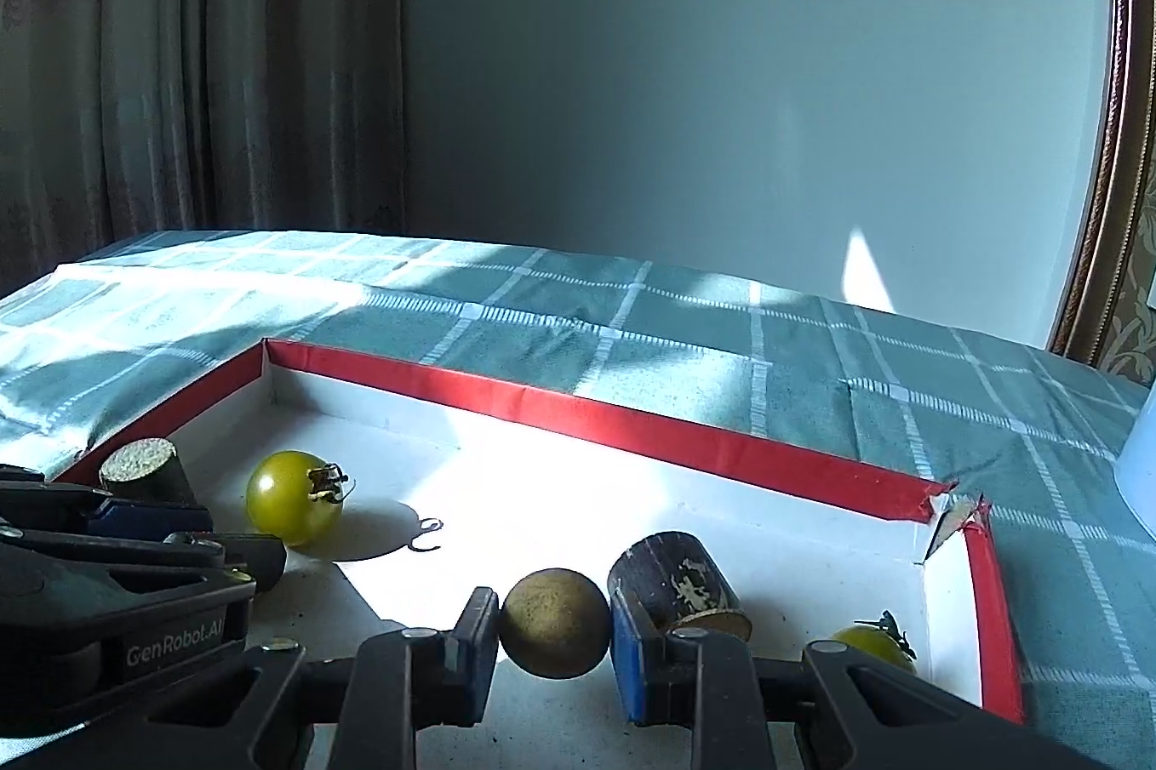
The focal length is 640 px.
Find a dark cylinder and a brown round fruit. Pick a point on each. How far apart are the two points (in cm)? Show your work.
Dark cylinder: pixel (670, 573), depth ≈ 17.3 cm
Brown round fruit: pixel (557, 614), depth ≈ 13.3 cm
Gap across the image ≈ 3.2 cm
Depth gap = 17.3 - 13.3 = 4.0 cm
Total distance = √(gap across the image² + depth gap²) = √(3.2² + 4.0²) = 5.1 cm
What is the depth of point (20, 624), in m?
0.066
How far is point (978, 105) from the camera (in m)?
0.646
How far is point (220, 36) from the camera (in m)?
0.737
